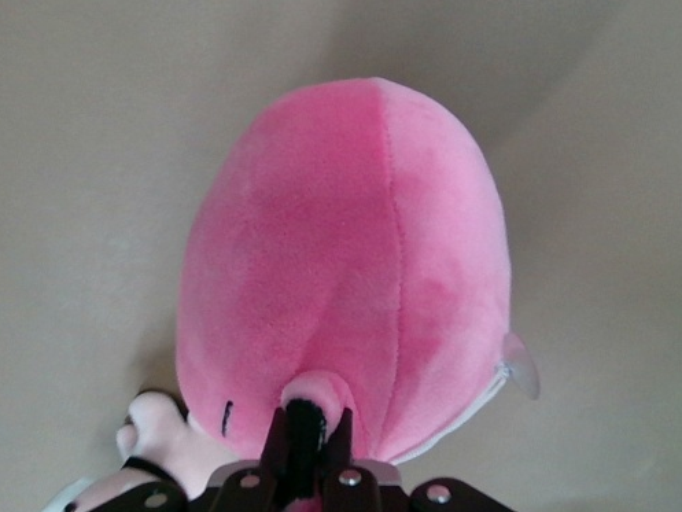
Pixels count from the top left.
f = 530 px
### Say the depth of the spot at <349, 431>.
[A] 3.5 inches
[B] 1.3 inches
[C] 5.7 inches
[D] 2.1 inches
[C] 5.7 inches

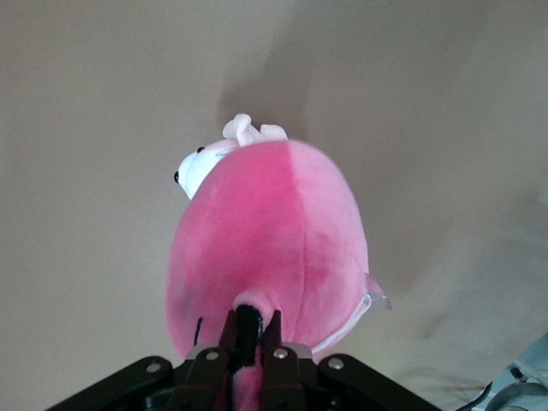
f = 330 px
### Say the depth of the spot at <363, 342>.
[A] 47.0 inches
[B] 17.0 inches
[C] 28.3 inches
[C] 28.3 inches

